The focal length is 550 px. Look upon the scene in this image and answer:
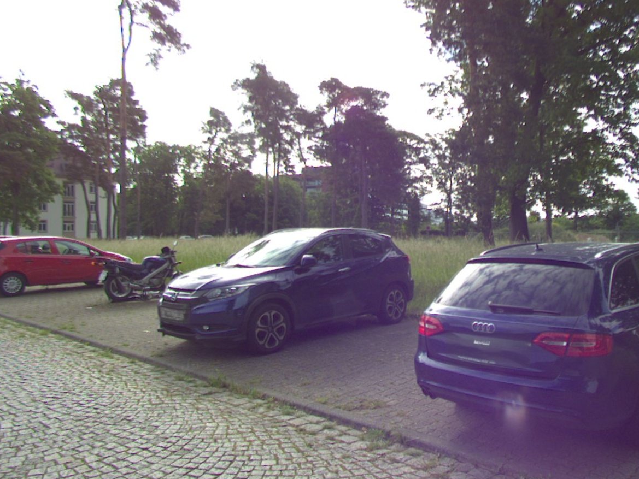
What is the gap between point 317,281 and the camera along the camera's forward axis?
301 inches

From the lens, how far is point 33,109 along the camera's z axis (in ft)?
211

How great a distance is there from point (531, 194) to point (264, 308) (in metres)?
23.5

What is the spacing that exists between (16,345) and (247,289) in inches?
143

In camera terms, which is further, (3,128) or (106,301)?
(3,128)

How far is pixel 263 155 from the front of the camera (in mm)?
67272

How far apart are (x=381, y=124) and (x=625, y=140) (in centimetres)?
3850

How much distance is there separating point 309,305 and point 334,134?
59.4 m

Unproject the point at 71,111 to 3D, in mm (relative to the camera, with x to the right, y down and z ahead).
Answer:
(-34177, -17386, 80898)

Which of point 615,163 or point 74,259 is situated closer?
point 74,259

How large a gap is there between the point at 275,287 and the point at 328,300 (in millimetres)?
977

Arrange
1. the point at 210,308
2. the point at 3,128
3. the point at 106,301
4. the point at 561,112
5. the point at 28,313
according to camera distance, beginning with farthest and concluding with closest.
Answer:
the point at 3,128
the point at 561,112
the point at 106,301
the point at 28,313
the point at 210,308

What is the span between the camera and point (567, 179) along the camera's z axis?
2706 centimetres

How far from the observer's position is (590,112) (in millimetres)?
27874

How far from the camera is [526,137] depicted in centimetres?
3199

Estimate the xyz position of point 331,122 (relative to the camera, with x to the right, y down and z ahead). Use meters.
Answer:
(1.59, -13.94, 66.91)

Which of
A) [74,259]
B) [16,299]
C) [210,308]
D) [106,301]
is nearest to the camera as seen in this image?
[210,308]

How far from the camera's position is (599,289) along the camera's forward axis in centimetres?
350

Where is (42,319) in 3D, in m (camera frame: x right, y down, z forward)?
(-5.00, 1.42, 10.75)

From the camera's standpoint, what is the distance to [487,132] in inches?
1009

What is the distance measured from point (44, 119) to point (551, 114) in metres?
58.5

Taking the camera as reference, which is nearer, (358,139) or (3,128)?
(3,128)

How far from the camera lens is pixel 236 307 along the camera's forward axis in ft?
22.1
